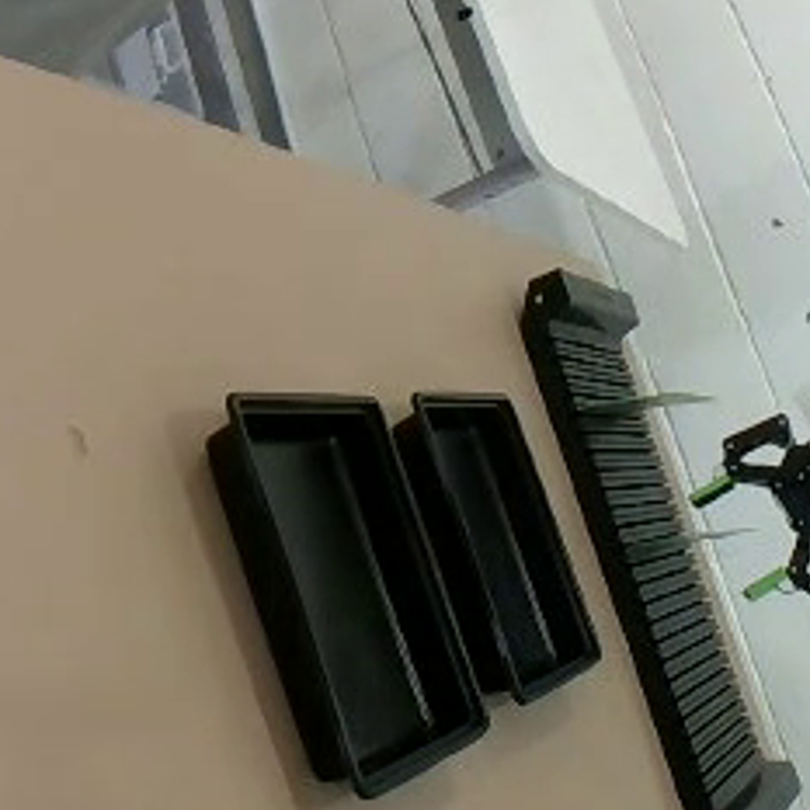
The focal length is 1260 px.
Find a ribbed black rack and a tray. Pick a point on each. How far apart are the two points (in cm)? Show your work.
Ribbed black rack: at (575, 321), depth: about 102.0 cm
Tray: at (338, 564), depth: about 62.7 cm
Gap across the image: about 22.4 cm
Depth gap = 102.0 - 62.7 = 39.3 cm
Distance = sqrt(gap across the image^2 + depth gap^2) = sqrt(22.4^2 + 39.3^2) = 45.2 cm
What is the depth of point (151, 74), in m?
2.252
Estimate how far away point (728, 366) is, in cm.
218.0
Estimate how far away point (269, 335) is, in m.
0.641
